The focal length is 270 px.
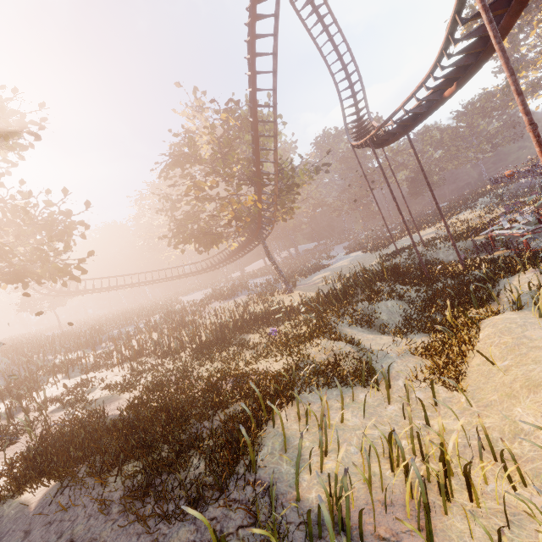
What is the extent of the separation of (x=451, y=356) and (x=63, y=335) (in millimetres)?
32912

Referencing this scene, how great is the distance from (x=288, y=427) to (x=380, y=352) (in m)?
5.35

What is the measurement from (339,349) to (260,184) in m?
15.2

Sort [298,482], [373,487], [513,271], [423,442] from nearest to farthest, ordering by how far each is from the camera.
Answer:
[298,482], [373,487], [423,442], [513,271]

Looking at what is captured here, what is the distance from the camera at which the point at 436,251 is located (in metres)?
21.5

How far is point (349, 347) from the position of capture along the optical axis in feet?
35.2

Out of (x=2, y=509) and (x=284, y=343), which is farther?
(x=284, y=343)

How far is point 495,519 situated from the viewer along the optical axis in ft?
13.6

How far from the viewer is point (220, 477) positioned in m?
5.52

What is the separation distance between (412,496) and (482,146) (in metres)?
81.7

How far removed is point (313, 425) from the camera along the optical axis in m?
7.05

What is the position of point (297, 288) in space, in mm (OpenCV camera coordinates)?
(2959, 1926, 30062)

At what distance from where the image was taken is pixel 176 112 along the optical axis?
26547 mm

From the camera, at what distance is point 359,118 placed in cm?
2484

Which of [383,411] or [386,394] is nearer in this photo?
[383,411]

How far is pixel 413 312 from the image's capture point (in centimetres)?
1383

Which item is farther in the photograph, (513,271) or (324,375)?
(513,271)

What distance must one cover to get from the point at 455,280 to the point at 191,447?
1626cm

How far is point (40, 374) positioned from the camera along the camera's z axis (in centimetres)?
1794

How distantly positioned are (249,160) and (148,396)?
63.9 feet

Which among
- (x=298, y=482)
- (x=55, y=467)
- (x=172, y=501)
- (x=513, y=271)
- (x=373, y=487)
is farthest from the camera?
(x=513, y=271)

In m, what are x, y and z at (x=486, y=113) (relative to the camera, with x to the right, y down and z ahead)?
(44.64, -32.53, 56.12)

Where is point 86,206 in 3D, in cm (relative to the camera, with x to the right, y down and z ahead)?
(-887, -312, 1305)
